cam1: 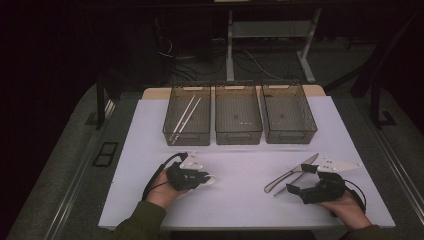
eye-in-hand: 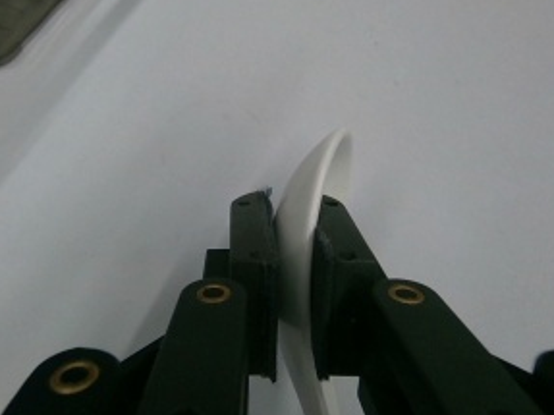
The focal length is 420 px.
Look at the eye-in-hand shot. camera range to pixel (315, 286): 8.5 cm.
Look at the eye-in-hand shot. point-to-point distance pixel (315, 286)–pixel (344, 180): 6.5 cm.
